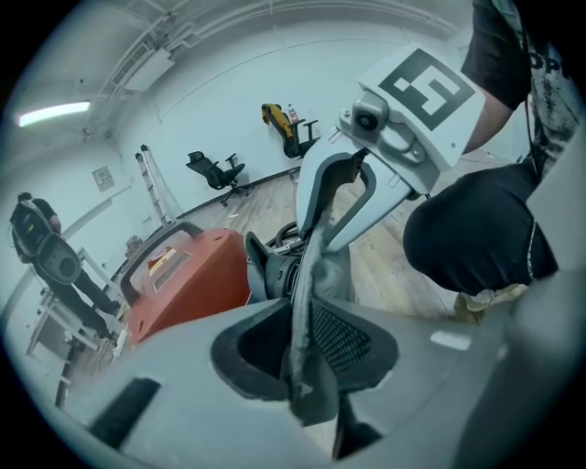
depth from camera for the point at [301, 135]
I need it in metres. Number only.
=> 2.025
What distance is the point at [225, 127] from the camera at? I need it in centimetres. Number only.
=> 196.4
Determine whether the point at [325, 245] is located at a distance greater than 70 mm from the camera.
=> yes
